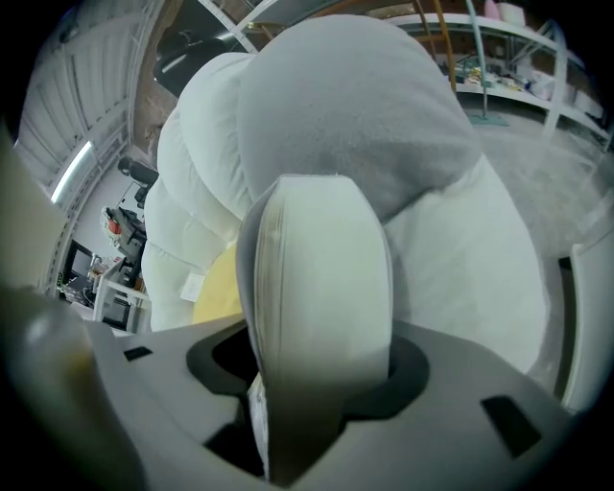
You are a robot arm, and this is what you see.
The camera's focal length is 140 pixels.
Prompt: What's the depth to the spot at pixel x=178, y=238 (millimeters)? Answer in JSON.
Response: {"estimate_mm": 358}

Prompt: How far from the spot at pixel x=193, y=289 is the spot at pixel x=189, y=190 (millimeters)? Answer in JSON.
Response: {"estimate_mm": 291}

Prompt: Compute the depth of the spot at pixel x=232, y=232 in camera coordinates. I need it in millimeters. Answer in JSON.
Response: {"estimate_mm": 378}

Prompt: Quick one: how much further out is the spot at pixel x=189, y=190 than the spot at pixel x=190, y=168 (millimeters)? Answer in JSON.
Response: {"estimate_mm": 39}

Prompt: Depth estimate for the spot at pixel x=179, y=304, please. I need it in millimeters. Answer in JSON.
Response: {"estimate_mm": 335}

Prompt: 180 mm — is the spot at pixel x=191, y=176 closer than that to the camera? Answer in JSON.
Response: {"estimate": false}

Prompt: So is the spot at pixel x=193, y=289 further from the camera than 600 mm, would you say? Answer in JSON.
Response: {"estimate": false}

